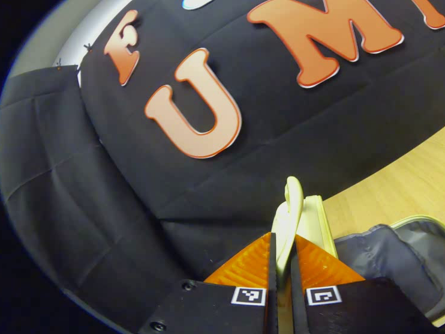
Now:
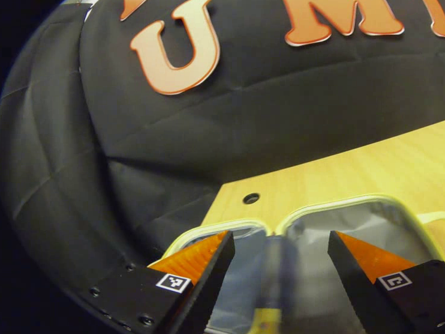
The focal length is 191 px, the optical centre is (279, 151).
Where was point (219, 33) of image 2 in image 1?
[231, 91]
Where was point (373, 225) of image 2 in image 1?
[418, 238]
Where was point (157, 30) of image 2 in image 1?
[167, 96]
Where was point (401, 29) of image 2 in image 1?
[401, 37]
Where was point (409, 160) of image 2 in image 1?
[440, 166]
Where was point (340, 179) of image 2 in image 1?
[383, 200]
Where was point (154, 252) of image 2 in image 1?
hidden
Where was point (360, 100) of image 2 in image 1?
[382, 120]
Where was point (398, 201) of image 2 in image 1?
[431, 217]
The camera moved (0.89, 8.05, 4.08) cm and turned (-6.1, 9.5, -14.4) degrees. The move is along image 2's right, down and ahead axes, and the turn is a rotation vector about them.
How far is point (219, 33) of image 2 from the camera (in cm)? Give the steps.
Same point in image 1: (231, 91)
Lens distortion: too large to triangulate
Estimated depth ≈ 40.3 cm
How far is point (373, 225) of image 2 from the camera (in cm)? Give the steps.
Same point in image 1: (418, 238)
Lens distortion: too large to triangulate
Estimated depth ≈ 29.7 cm
